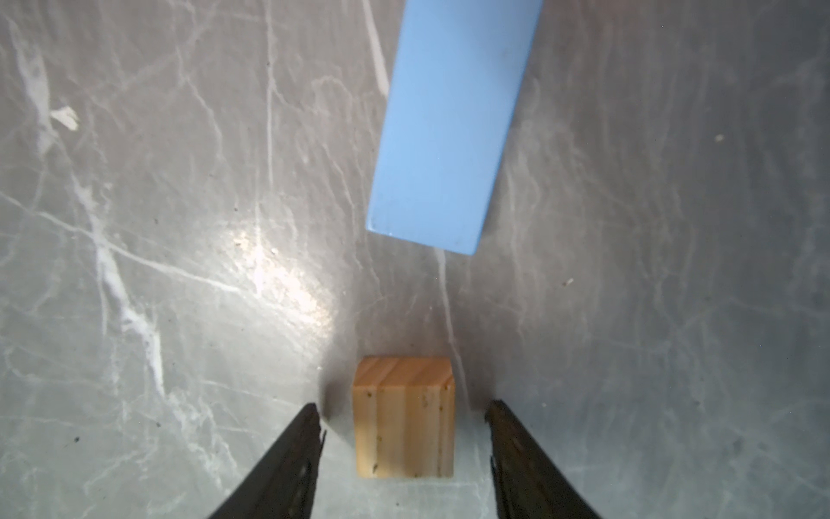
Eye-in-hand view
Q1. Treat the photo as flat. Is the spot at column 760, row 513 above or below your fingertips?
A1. Below

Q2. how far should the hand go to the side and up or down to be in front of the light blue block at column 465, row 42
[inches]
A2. Right 0.5 inches, up 3.9 inches

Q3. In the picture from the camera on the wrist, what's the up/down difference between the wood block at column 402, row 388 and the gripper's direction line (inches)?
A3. Up 0.7 inches

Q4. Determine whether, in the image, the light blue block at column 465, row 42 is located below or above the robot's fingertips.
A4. Above

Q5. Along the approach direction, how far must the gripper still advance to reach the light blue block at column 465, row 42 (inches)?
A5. 0.5 inches

